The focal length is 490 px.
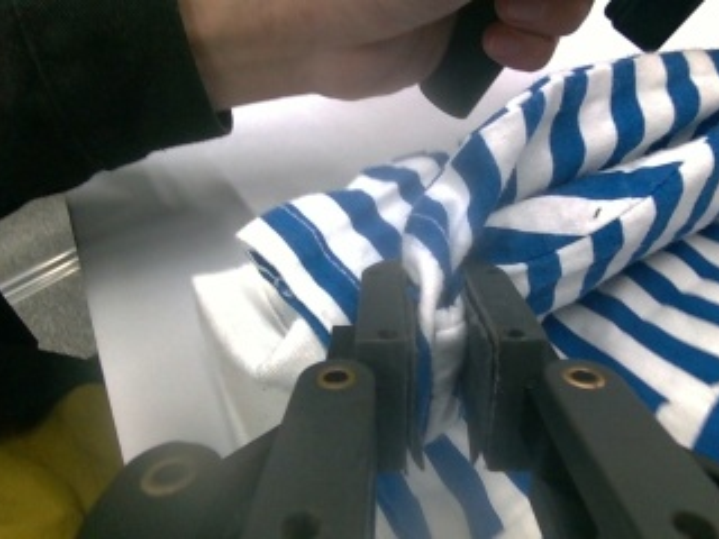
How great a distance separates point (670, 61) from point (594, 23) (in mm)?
158

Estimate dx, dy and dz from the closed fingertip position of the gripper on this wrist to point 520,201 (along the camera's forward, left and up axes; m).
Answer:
(0.025, -0.031, 0.026)

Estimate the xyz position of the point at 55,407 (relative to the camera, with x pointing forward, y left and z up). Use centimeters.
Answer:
(29.4, 17.8, -8.1)

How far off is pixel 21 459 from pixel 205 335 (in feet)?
0.48

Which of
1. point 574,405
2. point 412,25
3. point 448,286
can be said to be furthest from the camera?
point 412,25

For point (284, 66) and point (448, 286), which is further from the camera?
point (284, 66)

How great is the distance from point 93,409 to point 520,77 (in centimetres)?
31.0

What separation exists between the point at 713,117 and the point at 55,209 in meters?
1.68

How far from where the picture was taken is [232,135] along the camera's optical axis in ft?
0.89

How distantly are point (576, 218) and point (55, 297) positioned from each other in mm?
1376

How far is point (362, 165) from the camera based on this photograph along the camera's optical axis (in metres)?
0.23

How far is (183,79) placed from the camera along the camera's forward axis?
0.562 ft

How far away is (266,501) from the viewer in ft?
0.16

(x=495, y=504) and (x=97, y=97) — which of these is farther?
(x=97, y=97)

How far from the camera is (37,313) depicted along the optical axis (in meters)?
1.22

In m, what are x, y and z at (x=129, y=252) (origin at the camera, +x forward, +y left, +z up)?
(0.226, 0.104, 0.008)

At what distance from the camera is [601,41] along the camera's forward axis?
0.865 ft

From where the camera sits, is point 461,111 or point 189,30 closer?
point 189,30

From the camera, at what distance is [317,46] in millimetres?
162

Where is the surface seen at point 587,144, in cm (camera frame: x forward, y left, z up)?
(14.0, -6.7, 3.7)

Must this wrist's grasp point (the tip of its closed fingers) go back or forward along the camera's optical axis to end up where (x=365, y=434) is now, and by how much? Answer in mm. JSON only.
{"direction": "back", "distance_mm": 54}

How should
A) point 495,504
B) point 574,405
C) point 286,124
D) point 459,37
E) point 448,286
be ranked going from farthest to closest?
point 286,124 > point 459,37 > point 495,504 > point 448,286 > point 574,405

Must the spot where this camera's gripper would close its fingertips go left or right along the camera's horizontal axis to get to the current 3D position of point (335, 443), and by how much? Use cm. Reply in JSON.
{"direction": "left", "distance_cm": 1.8}

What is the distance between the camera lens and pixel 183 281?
8.16 inches

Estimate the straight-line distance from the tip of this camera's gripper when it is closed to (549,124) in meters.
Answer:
0.07

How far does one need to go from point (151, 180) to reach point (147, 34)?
0.11 m

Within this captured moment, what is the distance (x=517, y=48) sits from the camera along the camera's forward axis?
16.8 centimetres
